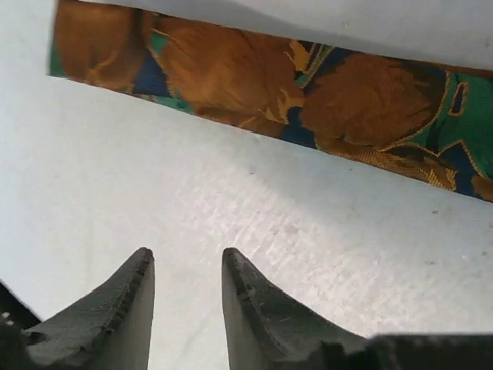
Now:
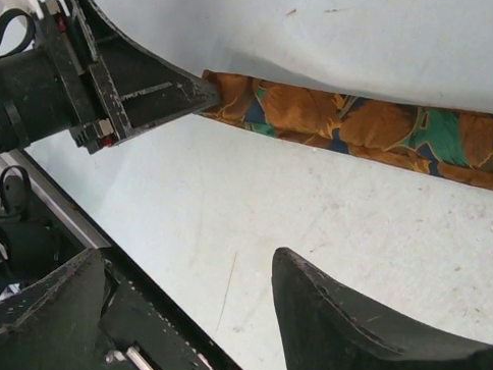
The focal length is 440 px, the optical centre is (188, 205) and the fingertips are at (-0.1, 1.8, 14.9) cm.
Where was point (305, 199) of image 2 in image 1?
[243, 215]
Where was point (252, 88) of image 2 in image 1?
[141, 32]
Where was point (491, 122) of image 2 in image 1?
out of view
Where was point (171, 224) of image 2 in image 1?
[49, 239]
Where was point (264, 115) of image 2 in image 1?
[165, 81]
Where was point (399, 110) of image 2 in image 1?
[410, 76]
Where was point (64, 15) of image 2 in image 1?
out of view
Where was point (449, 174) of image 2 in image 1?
out of view
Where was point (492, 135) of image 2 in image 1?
out of view
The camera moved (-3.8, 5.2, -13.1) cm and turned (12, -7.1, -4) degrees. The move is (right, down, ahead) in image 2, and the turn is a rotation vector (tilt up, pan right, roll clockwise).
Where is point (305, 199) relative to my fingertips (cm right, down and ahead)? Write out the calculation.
Same point in image 1: (243, 215)
Lens distortion: small
With the camera's turn undone = (243, 215) rotated by (-12, 7.1, 4) degrees = (298, 317)
Disparity in y = 317 − 199 = 118 px
Pixels from centre = 317 − 205 = 112 px
Depth = (focal length × move down − pixels from centre × move ahead) ÷ disparity = (440 × 5.2 − 112 × (-13.1)) ÷ 118 = (2288 − (-1467.2)) ÷ 118 = 3755.2 ÷ 118 = 31.8 cm
Right of the camera = (x − centre x) × depth ÷ focal length = (305 − 188) × 31.8 ÷ 440 = 8.5 cm
Down from the camera = (y − centre y) × depth ÷ focal length = (199 − 205) × 31.8 ÷ 440 = -0.4 cm
From the fingertips = (right, down, depth) − fingertips = (8.5, -0.4, 31.8) − (-0.1, 1.8, 14.9) = (8.6, -2.2, 16.9) cm
Is that point where the fingertips would close? no
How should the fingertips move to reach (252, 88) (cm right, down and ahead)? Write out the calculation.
Same point in image 1: (141, 32)
Lens distortion: small
With the camera's turn undone = (141, 32) rotated by (-12, 7.1, 4) degrees = (205, 131)
Disparity in x = 205 − 252 = -47 px
Pixels from centre = 205 − 188 = 17 px
Depth = (focal length × move right − pixels from centre × move ahead) ÷ disparity = (440 × (-3.8) − 17 × (-13.1)) ÷ (-47) = (-1672 − (-222.7)) ÷ (-47) = -1449.3 ÷ (-47) = 30.8 cm
Right of the camera = (x − centre x) × depth ÷ focal length = (252 − 188) × 30.8 ÷ 440 = 4.5 cm
Down from the camera = (y − centre y) × depth ÷ focal length = (88 − 205) × 30.8 ÷ 440 = -8.2 cm
From the fingertips = (right, down, depth) − fingertips = (4.5, -8.2, 30.8) − (-0.1, 1.8, 14.9) = (4.6, -10.0, 15.9) cm
Is that point where the fingertips would close? no
